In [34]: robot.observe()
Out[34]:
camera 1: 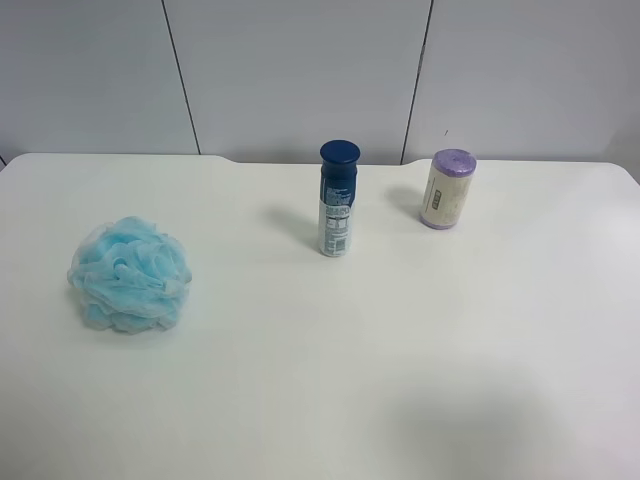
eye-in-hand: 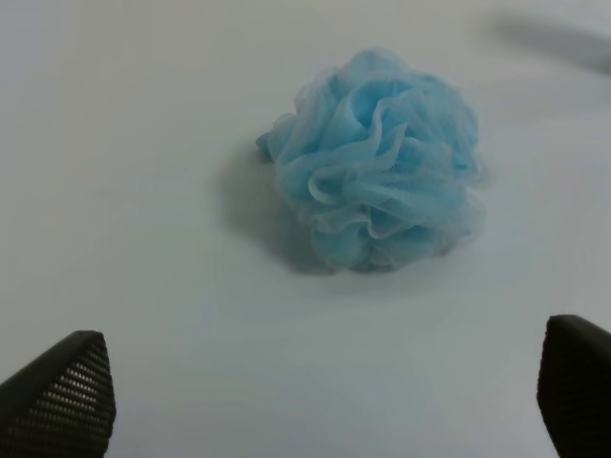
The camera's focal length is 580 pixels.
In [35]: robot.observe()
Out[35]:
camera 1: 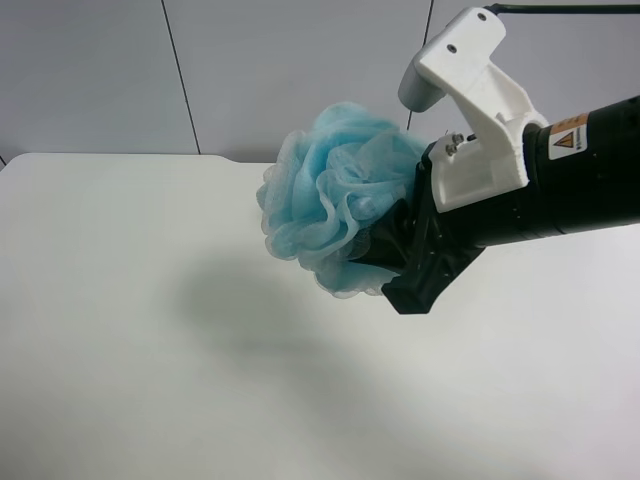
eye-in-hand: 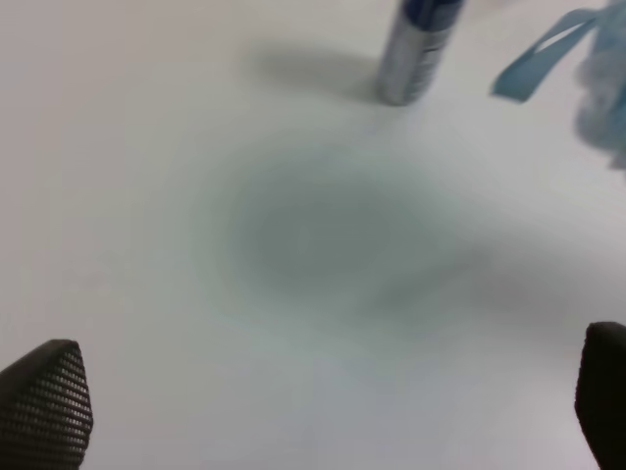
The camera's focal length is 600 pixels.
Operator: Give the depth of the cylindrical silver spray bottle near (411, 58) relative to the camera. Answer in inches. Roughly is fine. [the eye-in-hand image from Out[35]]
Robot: 20 in.
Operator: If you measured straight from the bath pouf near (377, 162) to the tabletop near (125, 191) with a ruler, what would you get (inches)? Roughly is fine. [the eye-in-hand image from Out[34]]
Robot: 8 in.
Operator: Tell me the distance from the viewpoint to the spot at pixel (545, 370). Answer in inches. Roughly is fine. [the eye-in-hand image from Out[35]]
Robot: 19 in.
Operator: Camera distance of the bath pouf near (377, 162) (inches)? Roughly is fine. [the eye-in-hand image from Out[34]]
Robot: 13 in.
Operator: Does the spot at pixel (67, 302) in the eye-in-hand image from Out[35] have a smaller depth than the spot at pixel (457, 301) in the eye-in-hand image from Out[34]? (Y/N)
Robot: N.
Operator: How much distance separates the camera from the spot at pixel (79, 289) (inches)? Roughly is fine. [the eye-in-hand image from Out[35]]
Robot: 18 in.
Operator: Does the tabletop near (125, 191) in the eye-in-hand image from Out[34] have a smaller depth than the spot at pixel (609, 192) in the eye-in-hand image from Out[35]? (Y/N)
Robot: Y.
